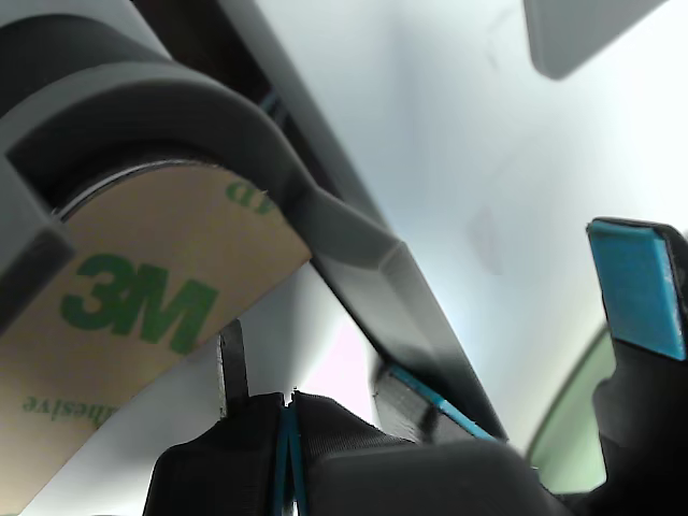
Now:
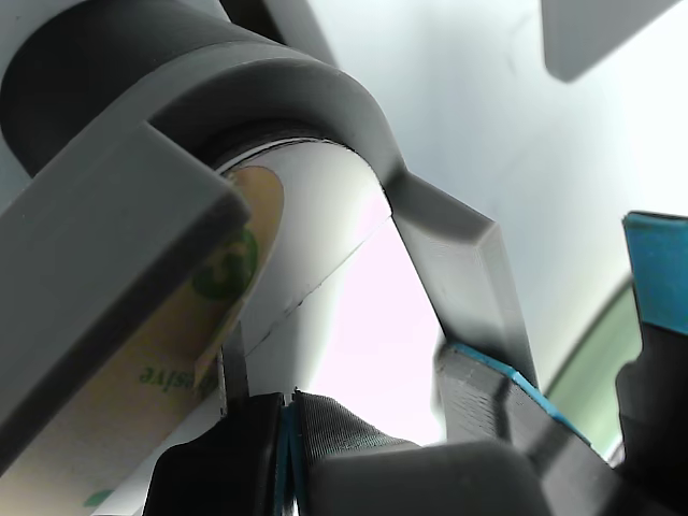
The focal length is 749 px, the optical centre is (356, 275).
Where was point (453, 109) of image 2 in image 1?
[431, 111]
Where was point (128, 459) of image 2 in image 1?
[28, 489]
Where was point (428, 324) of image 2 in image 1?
[357, 347]
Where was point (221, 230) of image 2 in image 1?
[46, 269]
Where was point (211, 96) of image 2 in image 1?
[70, 124]
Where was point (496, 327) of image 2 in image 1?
[425, 351]
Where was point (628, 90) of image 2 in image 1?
[627, 85]
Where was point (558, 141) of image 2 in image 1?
[552, 140]
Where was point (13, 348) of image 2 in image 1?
out of view
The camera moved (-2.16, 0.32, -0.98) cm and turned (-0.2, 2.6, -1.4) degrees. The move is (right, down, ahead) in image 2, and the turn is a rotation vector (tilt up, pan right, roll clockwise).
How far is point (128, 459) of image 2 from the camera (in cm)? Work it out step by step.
Same point in image 1: (28, 489)
Lens distortion: too large to triangulate
Depth ≈ 11.0 cm
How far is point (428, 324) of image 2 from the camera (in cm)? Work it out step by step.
Same point in image 1: (357, 347)
Lens distortion: small
Without the rotation = (357, 347) rotated by (0.2, -2.6, 1.4) degrees = (321, 344)
Parallax in x = 321 - 428 = -107 px
Pixels from centre = 321 - 356 = -35 px
Depth = (focal length × move right - pixels from centre × move ahead) / parallax = (749 × (-2.16) - (-35) × (-0.98)) / (-107) = (-1617.84 - 34.3) / (-107) = -1652.14 / (-107) = 15.4 cm
